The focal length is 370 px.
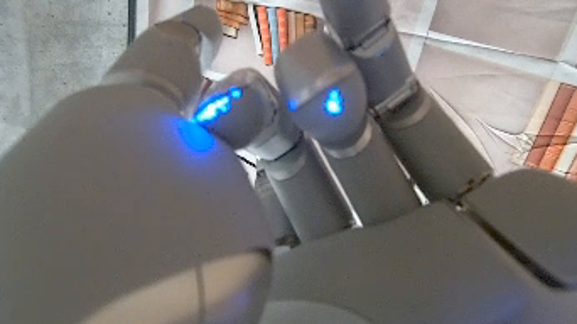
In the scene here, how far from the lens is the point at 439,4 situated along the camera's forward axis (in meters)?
0.492

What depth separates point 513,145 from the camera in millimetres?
477

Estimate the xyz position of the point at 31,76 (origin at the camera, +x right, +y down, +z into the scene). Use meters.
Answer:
(-0.610, -0.188, 0.877)

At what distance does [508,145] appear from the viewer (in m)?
0.480

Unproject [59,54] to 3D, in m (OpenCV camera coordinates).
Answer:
(-0.565, -0.246, 0.910)

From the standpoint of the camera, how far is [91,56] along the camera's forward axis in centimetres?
98.5

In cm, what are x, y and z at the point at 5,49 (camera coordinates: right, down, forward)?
(-61.9, -22.8, 80.6)

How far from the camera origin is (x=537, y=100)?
17.66 inches

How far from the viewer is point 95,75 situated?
101.8 centimetres

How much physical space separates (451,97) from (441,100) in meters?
0.014

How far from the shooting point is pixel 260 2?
2.170ft

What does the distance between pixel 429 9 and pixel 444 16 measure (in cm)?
2.3

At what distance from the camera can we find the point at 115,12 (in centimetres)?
98.6

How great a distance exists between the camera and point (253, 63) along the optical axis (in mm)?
717
